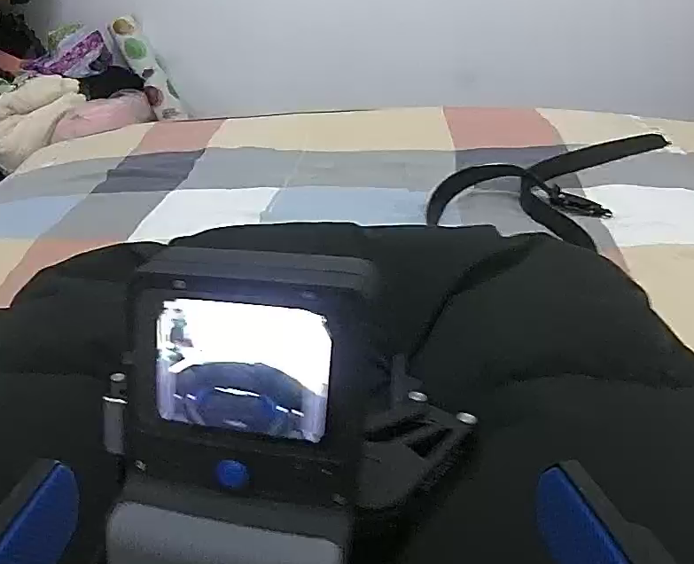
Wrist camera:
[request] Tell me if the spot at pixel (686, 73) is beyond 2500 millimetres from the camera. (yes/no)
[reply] no
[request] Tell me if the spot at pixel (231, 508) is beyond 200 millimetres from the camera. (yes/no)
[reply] no
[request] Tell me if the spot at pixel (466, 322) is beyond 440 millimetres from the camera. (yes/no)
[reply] no
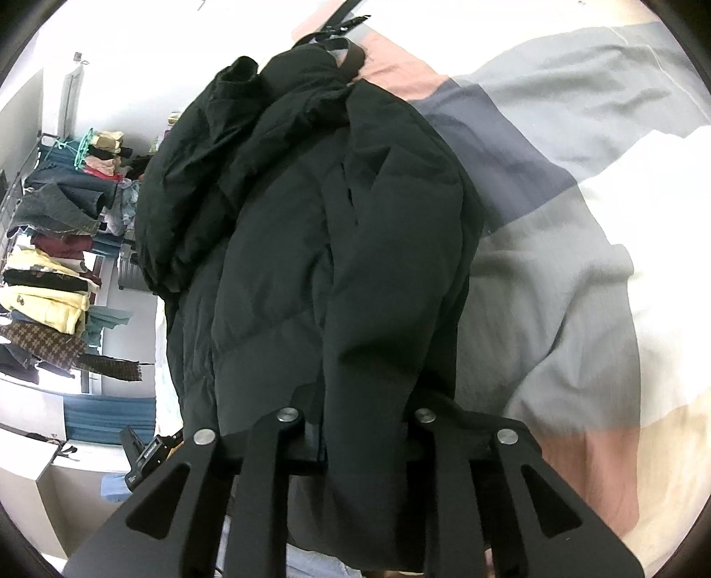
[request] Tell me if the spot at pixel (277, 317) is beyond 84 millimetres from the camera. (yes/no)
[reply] yes
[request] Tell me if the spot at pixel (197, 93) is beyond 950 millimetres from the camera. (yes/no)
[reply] yes
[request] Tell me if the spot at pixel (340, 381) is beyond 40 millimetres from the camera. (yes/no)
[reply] yes
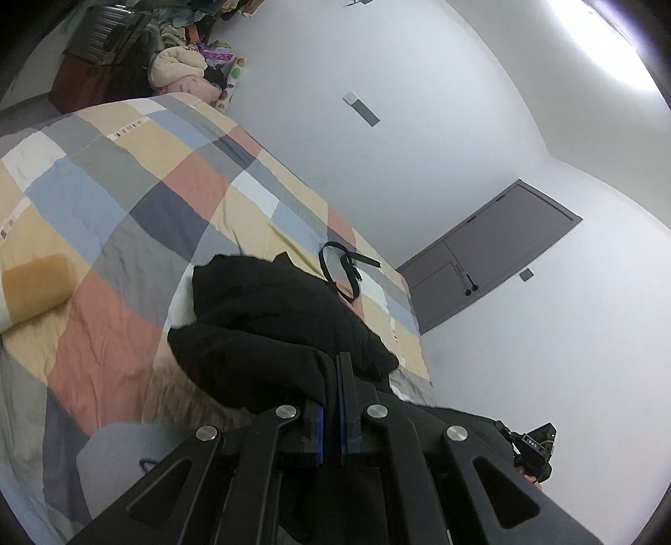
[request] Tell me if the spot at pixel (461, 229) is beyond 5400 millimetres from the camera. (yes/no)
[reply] no
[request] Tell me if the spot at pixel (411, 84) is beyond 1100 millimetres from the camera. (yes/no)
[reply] yes
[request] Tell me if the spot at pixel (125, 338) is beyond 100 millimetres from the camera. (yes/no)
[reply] yes
